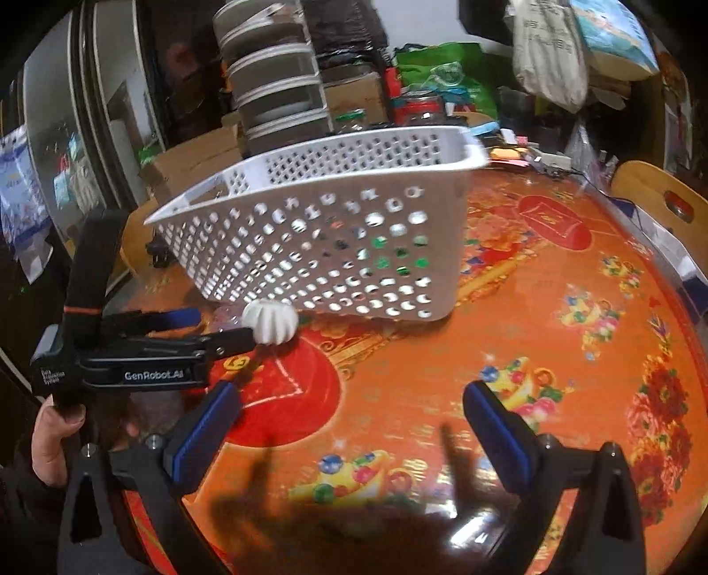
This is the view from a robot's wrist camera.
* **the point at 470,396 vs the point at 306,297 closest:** the point at 470,396
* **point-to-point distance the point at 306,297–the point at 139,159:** 219.9cm
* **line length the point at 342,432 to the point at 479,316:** 13.7cm
